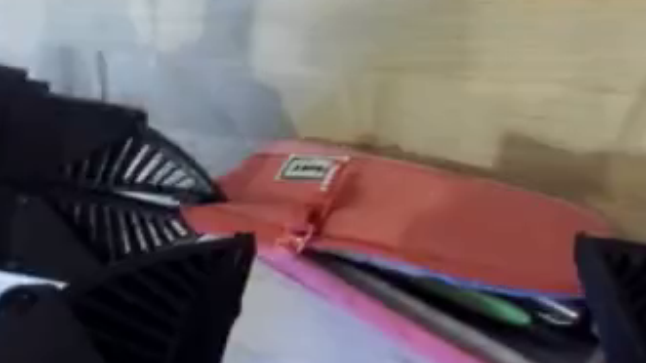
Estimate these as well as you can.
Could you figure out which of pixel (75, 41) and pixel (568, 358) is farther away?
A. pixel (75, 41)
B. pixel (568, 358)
A
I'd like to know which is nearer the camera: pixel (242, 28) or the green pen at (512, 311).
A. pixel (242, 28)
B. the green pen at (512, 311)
B
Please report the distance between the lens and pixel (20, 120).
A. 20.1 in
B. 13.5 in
B
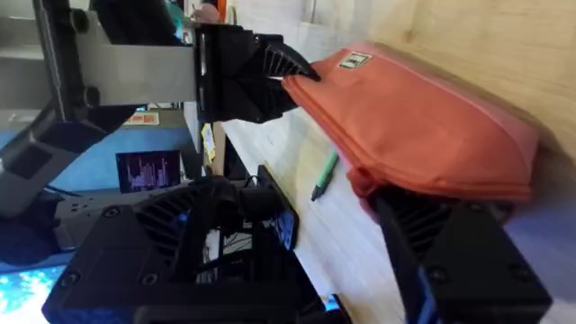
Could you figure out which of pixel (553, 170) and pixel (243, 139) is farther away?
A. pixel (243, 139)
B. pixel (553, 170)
A
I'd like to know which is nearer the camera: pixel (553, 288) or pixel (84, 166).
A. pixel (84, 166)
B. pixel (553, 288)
B
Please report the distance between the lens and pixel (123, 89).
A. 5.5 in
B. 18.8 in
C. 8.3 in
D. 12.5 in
D
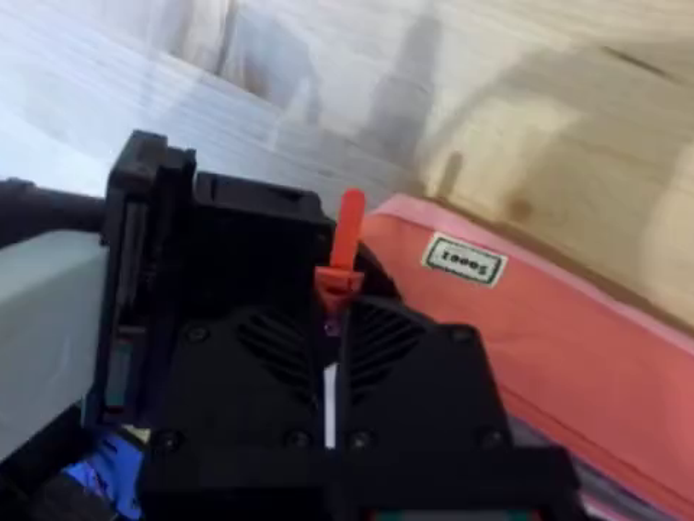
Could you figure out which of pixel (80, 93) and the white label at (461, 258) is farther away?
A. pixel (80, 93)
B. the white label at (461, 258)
A
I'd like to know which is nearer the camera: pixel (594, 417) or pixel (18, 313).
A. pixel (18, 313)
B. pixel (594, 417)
A
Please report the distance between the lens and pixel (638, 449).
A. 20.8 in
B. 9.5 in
B
